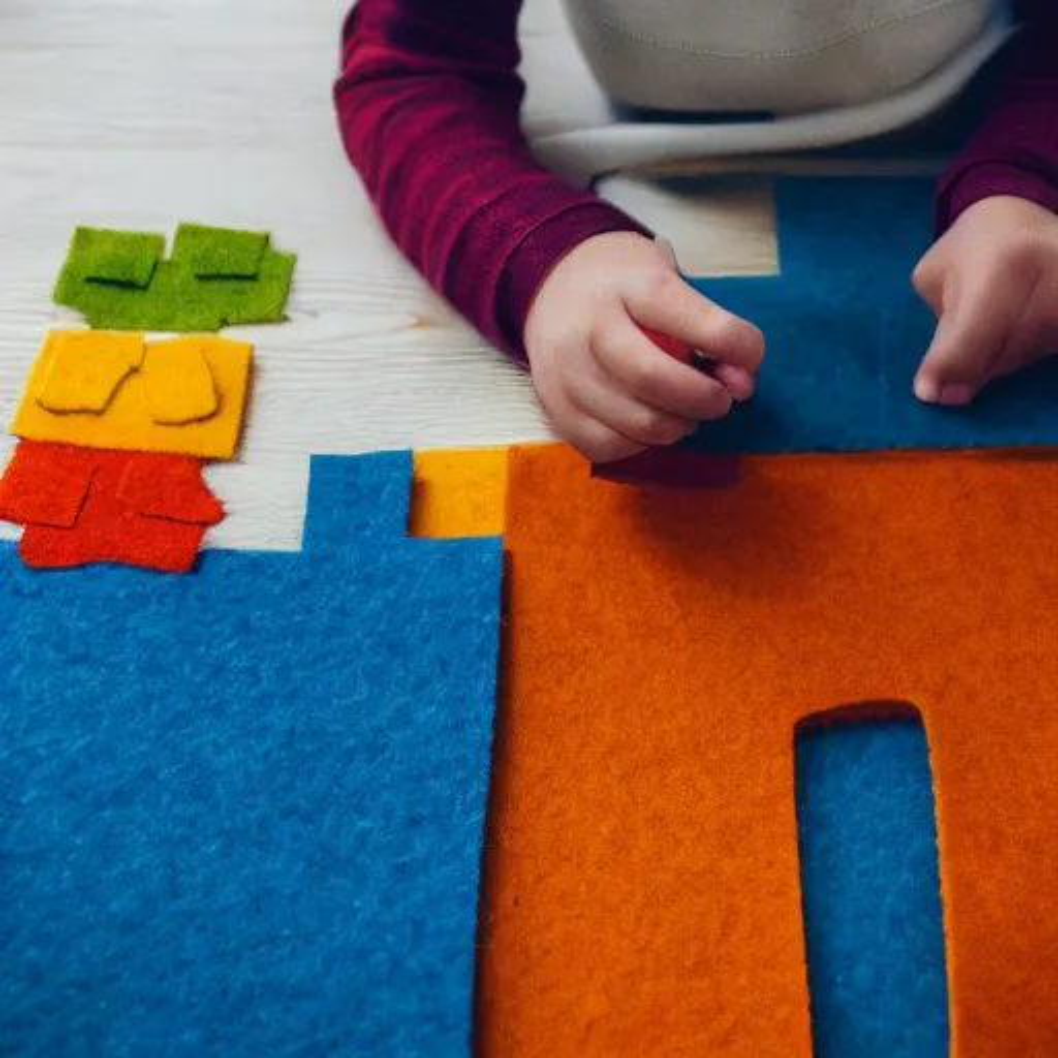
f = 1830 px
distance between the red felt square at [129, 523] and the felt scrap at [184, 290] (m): 0.085
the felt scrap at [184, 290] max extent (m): 0.071
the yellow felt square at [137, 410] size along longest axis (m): 0.067
